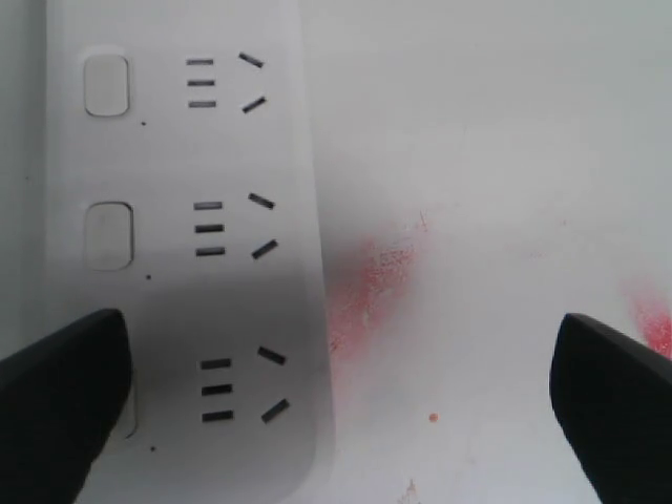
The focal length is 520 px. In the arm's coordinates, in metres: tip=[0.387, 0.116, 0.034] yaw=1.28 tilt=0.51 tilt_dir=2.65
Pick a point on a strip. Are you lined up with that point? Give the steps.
Strip: pixel (284, 404)
Going straight down, the gripper lands at: (325, 363)
Gap right in the picture ≈ -0.012 m
Gap up in the picture ≈ -0.010 m
Picture right, in the arm's axes = (cos(yaw), sin(yaw)) = (cos(1.28), sin(1.28)) = (0.287, 0.958)
Picture up, in the arm's axes = (-sin(yaw), cos(yaw)) = (-0.958, 0.287)
Move = gap right * picture right + gap up * picture up = -0.012 * (0.287, 0.958) + (-0.010) * (-0.958, 0.287) = (0.006, -0.014) m
New position = tip + move = (0.387, 0.116) + (0.006, -0.014) = (0.393, 0.102) m
Length of the move = sqrt(0.006^2 + (-0.014)^2) = 0.015 m
Lined up (within 0.02 m)? 0.015 < 0.02, so yes
